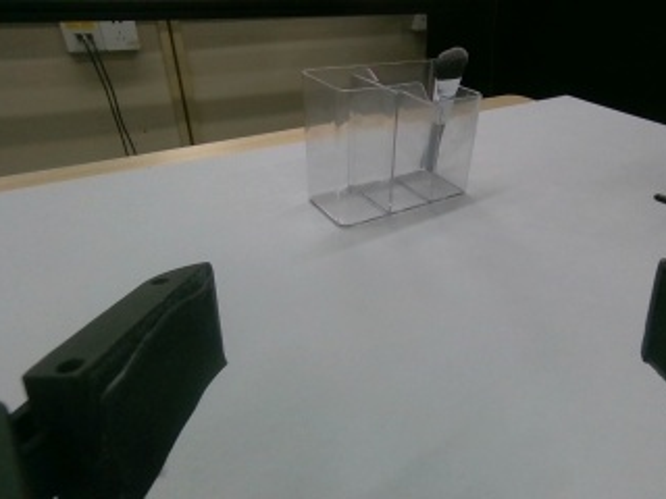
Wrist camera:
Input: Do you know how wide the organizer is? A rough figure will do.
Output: 13cm
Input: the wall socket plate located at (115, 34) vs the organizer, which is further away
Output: the wall socket plate
